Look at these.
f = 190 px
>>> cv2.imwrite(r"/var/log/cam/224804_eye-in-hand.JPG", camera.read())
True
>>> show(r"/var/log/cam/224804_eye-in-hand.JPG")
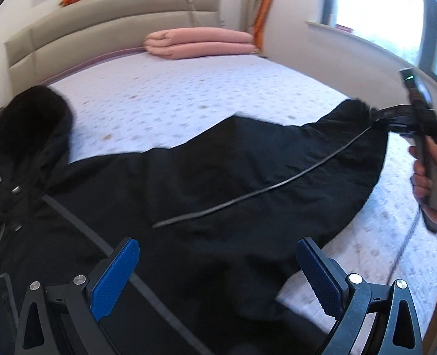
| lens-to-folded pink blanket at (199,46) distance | 88.2 cm. |
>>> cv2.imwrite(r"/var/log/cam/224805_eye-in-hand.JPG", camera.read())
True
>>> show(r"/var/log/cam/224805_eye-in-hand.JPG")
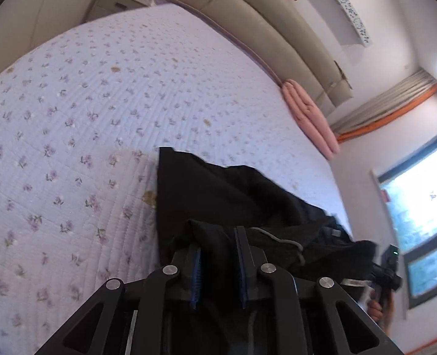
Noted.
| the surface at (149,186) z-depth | 21.5 cm. |
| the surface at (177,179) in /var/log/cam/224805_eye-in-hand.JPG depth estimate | 21.3 cm. |
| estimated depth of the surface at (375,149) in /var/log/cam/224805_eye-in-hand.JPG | 163.5 cm. |
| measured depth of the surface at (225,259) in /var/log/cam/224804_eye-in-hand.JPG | 13.9 cm. |
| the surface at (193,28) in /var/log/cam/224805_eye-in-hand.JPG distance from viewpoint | 68.3 cm. |
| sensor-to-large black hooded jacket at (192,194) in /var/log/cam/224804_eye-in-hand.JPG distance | 19.3 cm. |
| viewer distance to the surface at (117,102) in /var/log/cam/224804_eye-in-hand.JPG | 46.7 cm. |
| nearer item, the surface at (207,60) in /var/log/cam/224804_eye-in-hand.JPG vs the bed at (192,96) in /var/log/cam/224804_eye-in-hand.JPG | The bed at (192,96) in /var/log/cam/224804_eye-in-hand.JPG. |
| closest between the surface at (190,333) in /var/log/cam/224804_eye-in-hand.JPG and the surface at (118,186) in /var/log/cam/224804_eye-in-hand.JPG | The surface at (190,333) in /var/log/cam/224804_eye-in-hand.JPG. |
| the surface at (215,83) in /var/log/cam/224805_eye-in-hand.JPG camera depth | 50.4 cm. |
